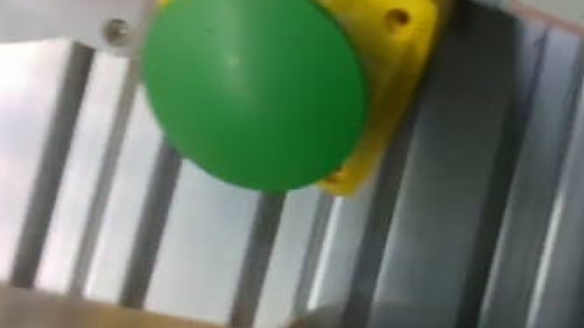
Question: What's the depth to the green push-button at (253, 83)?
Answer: 20.0 cm

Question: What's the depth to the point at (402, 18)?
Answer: 21.3 cm

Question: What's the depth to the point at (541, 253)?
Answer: 28.5 cm

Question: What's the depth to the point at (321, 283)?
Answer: 29.3 cm

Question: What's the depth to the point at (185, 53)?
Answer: 20.4 cm

